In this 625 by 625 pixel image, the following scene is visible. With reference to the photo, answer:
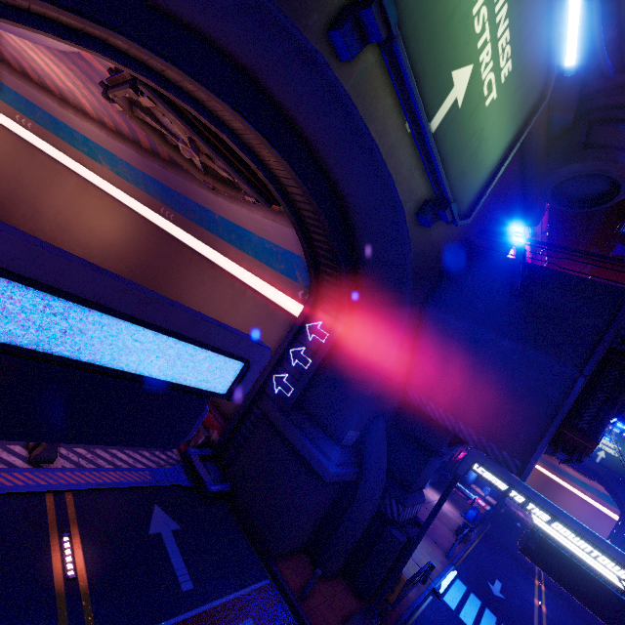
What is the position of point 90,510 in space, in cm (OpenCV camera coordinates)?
(-644, 573, 905)

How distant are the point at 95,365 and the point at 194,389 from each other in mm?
1144

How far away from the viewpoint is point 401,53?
5430 mm

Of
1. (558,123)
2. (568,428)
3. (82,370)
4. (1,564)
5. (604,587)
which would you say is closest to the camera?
(82,370)

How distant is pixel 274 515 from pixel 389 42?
14.0m

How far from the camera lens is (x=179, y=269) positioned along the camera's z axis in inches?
839

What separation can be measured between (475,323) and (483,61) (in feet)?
23.4

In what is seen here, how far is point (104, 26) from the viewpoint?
17.5 feet

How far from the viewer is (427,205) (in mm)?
8898

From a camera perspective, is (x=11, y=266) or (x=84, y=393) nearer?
(x=11, y=266)

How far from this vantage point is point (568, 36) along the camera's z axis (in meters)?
8.43

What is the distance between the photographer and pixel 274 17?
4820 mm

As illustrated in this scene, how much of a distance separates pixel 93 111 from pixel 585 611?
54.0m

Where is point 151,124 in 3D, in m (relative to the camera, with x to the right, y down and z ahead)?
(-6.22, -7.28, 12.09)

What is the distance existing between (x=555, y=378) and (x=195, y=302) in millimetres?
18332

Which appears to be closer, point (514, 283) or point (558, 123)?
point (514, 283)

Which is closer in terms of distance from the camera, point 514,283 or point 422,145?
point 422,145

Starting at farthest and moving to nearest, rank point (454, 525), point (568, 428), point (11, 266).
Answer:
point (454, 525) → point (568, 428) → point (11, 266)

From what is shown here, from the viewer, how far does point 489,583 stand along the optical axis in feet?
67.0

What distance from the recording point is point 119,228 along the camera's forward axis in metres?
23.5

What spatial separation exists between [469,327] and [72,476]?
1350cm

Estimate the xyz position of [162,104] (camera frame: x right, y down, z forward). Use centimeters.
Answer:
(-426, -590, 888)

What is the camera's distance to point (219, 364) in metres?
3.93
